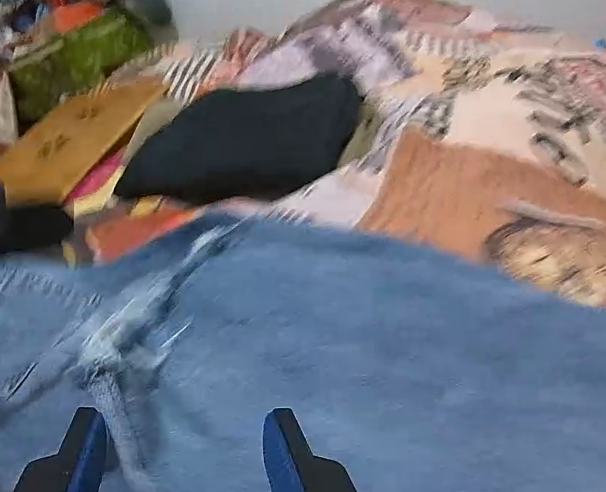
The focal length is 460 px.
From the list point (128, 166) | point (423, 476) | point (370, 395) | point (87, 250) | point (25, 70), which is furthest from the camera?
point (25, 70)

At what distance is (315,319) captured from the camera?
0.660 feet

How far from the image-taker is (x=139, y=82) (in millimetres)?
1037

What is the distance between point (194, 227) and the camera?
28.9cm

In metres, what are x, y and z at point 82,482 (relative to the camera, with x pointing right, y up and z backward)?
(-0.041, -0.046, -0.073)

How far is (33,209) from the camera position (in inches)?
4.47

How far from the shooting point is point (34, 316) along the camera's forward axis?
28.3 cm

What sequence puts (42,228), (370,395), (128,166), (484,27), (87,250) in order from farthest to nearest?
(484,27)
(128,166)
(87,250)
(370,395)
(42,228)

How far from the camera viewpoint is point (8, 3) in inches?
55.51

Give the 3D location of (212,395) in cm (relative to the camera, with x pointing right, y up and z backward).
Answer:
(-3.5, -6.0, -17.4)

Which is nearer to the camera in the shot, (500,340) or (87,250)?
(500,340)

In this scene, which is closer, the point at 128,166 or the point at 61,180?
the point at 128,166

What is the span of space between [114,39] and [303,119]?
4.829 ft

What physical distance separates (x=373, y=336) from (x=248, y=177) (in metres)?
0.262

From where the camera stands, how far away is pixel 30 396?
20.8 centimetres

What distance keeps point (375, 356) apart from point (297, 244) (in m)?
0.077

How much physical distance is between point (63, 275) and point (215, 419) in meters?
0.216

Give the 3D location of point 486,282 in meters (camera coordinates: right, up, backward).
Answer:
(0.091, -0.015, -0.212)

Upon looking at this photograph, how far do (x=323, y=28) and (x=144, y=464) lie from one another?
78.0 cm

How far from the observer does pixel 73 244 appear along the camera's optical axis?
0.390 metres

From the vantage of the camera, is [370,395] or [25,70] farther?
[25,70]

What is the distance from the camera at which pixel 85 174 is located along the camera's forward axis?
0.691 m

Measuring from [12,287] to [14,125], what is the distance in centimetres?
161.3
